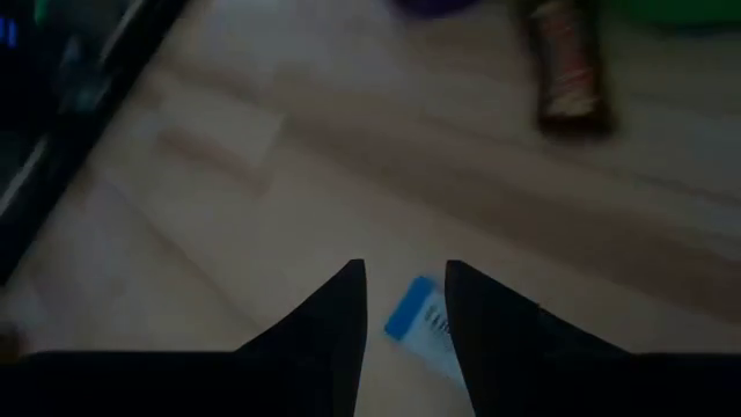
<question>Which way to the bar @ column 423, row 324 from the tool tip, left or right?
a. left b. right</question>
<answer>b. right</answer>
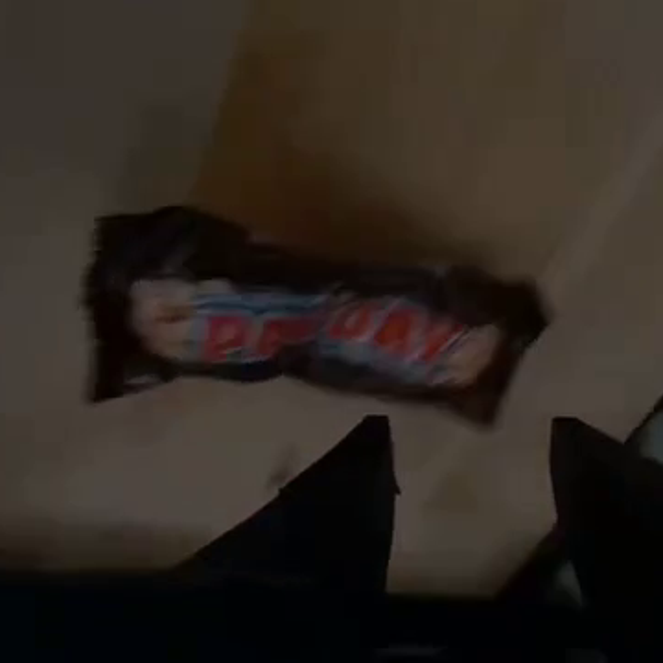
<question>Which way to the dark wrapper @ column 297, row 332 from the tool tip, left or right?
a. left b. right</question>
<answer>a. left</answer>
